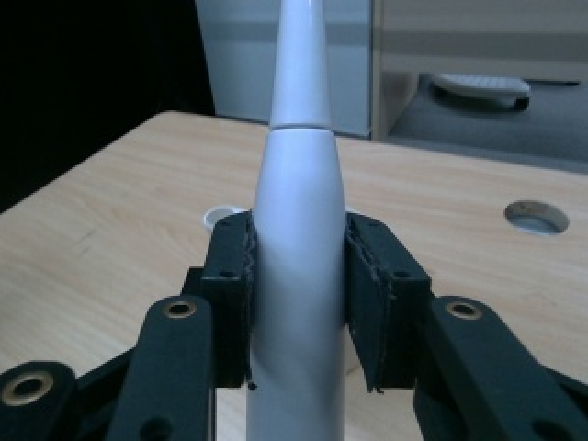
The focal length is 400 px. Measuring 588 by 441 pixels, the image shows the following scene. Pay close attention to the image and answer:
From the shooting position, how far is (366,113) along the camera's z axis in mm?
1459

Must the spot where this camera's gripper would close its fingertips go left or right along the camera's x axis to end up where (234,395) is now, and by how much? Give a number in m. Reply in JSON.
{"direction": "left", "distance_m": 0.040}

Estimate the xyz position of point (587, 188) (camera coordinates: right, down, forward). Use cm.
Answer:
(27.7, -3.1, 40.1)

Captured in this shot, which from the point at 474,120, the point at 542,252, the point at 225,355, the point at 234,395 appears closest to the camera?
the point at 225,355

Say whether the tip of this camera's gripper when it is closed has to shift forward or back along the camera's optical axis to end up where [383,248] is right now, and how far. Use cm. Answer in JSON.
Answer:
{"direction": "back", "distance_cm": 2.5}

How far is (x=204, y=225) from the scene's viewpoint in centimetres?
40.8

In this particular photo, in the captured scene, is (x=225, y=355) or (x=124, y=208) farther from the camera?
(x=124, y=208)

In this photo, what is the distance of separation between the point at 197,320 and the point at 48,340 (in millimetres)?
320

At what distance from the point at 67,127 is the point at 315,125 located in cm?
136.2

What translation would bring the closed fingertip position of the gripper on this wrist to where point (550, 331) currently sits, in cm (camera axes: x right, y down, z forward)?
(17.5, 6.8, 17.4)

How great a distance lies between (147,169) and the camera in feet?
1.668

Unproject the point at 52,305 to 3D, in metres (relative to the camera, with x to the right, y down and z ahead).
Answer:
(-0.218, 0.077, 0.342)

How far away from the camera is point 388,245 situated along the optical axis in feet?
0.294

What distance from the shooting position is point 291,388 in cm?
9.2

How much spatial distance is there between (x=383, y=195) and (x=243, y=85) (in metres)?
1.362

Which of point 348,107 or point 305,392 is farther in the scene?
point 348,107

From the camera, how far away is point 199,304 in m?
0.071

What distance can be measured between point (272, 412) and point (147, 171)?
46.6 cm

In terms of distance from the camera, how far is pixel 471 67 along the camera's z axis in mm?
1276

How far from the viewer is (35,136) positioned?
1.130 meters

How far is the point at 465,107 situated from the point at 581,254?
1.630 meters

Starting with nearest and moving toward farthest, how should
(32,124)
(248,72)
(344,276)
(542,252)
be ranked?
(344,276)
(542,252)
(32,124)
(248,72)

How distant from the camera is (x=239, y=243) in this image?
88 mm

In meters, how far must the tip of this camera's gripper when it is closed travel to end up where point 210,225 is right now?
0.307

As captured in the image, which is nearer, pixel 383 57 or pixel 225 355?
pixel 225 355

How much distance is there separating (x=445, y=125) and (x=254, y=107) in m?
0.794

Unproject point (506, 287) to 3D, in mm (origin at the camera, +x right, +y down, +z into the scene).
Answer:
(162, 51, 318)
